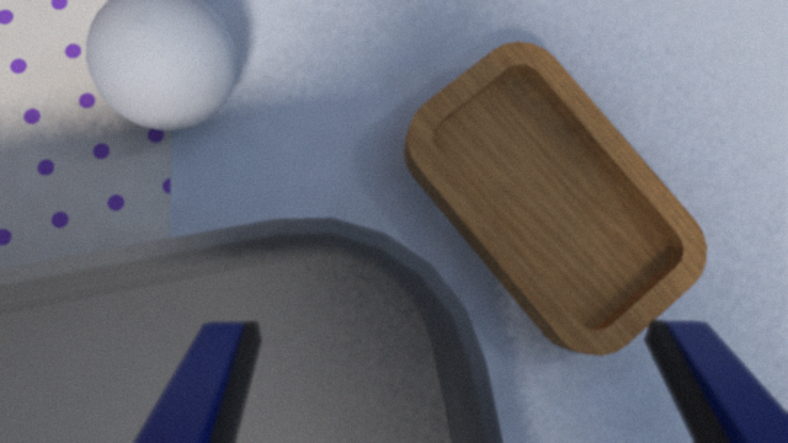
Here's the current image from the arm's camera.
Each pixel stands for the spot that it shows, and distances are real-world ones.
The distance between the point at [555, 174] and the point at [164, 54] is 11.8cm.
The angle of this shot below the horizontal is 81 deg.
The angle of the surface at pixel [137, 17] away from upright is 81 deg.
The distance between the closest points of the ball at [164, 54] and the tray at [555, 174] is 5.3cm.
